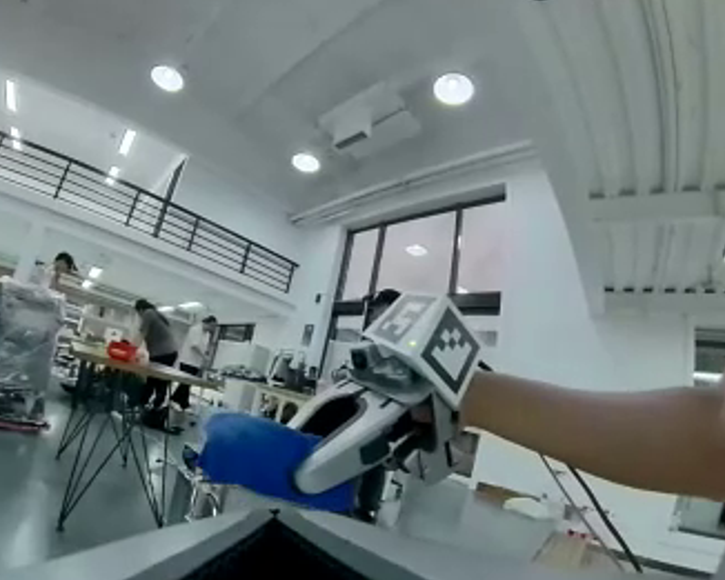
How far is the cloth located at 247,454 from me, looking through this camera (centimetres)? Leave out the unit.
20.6
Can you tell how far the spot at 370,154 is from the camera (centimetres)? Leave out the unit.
705.4
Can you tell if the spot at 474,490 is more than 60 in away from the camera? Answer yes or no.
yes
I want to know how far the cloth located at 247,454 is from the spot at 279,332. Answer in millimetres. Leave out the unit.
7518
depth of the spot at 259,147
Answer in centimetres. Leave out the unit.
685.9
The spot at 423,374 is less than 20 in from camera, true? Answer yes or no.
yes
